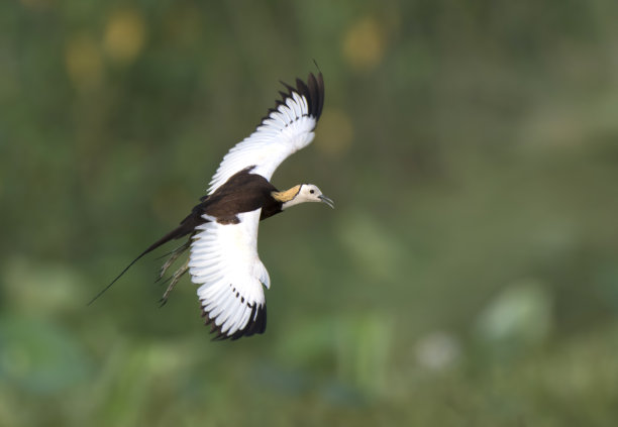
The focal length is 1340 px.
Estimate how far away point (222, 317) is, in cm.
239.8
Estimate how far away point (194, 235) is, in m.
2.47
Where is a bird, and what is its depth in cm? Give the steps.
Pixel: (243, 215)
Opposite edges: (201, 312), (310, 74)
Span in pixels = √((310 − 201)² + (312 − 74)²) = 262 px
Physical span ≈ 49.0 cm
Distance = focal length × physical span / span in pixels = 1340 × 49.0 / 262 = 250.6 cm
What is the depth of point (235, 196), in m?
2.52
